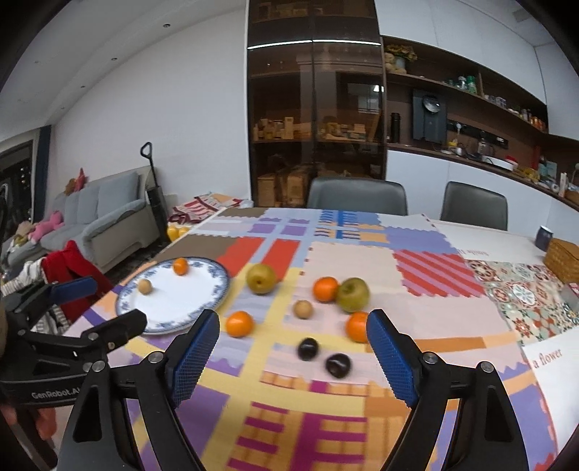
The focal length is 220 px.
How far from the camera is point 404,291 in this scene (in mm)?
349

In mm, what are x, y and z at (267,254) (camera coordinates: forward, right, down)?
(480, -56, 9)

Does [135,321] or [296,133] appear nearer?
[135,321]

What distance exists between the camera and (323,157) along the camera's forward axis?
1.326 metres

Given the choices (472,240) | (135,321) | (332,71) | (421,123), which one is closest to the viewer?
(135,321)

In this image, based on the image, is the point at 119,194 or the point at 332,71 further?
the point at 119,194

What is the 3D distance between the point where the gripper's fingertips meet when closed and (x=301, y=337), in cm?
16.5

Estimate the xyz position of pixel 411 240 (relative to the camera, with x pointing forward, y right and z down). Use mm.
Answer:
(532, 313, -24)

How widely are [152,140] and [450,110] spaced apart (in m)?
2.632

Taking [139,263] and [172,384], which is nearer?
[172,384]

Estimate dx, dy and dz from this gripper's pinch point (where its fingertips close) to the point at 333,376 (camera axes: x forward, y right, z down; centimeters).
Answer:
(9.0, 4.4, 10.5)

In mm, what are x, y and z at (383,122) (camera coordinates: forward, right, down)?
(1080, 528, -748)

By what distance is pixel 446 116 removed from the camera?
1.108 m

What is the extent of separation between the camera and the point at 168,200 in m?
1.946

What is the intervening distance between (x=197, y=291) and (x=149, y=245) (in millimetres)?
2256

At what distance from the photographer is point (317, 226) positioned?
0.619m

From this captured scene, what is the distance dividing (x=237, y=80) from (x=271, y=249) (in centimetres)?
163.9

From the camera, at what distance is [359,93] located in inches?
43.28

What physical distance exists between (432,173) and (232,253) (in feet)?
3.848

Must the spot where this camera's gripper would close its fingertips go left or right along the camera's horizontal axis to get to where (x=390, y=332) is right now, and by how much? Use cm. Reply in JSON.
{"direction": "right", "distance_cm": 4.3}

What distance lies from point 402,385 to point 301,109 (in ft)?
4.800

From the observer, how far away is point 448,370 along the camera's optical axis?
6.0 centimetres

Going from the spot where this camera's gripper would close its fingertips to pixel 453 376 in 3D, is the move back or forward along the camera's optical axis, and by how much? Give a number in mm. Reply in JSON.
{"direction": "back", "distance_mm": 70}

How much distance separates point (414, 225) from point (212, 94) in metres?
1.784

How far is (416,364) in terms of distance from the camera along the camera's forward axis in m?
0.067

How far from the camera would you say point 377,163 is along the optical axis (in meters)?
1.266

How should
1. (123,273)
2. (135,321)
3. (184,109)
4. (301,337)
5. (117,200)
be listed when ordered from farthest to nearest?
1. (117,200)
2. (123,273)
3. (184,109)
4. (301,337)
5. (135,321)
